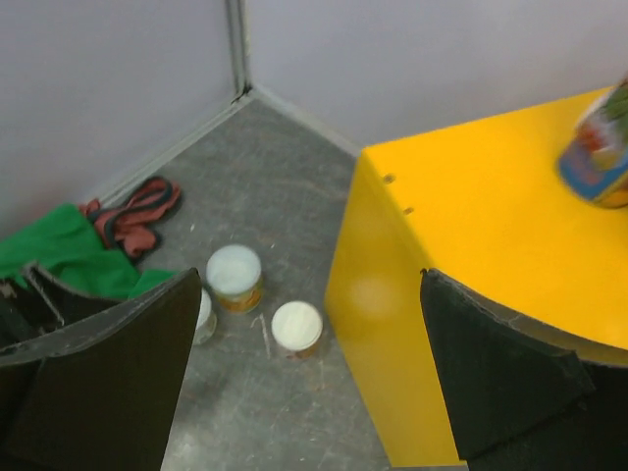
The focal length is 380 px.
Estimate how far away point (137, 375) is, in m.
0.097
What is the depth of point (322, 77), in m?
0.727
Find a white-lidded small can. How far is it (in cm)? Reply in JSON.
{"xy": [206, 323], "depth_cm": 51.9}
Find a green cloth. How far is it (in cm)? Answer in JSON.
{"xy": [62, 240], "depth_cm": 57.0}
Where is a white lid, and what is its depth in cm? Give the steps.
Location: (297, 323)
Edges: (272, 326), (322, 326)
Apparent span = 322 − 272 = 50 px
Actual span ≈ 6.7 cm
Distance from the camera = focal length × actual span / apparent span = 380 × 6.7 / 50 = 50.9 cm
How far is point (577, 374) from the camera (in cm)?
6.0
